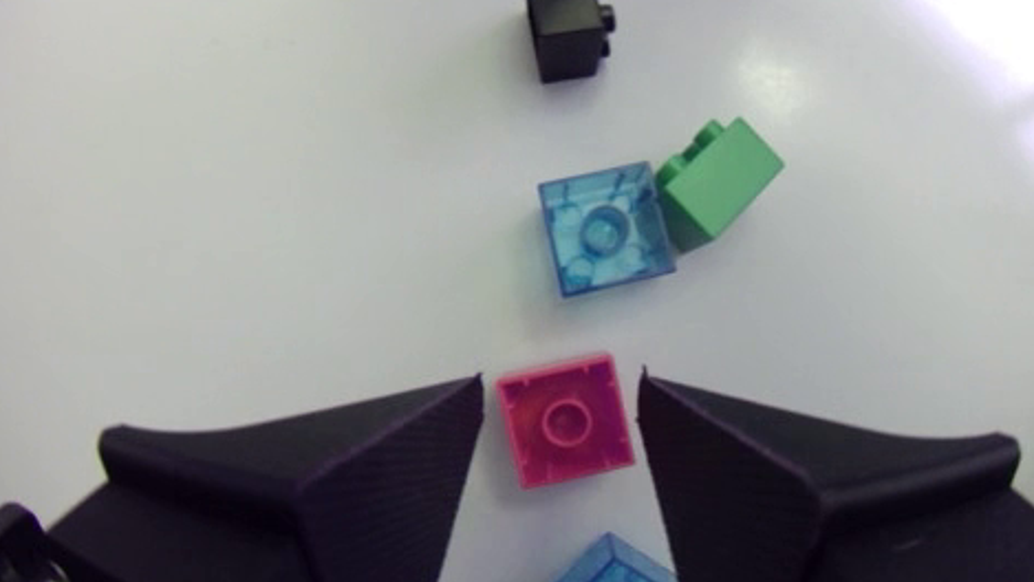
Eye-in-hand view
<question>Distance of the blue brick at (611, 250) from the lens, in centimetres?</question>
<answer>Around 13.4 centimetres.</answer>
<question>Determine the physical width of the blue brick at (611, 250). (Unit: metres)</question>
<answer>Something like 0.031 metres.</answer>
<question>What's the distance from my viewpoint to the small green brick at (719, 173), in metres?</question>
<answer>It's roughly 0.126 metres from the lens.</answer>
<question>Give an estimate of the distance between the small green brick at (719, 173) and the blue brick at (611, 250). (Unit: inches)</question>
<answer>That's roughly 1.4 inches.</answer>
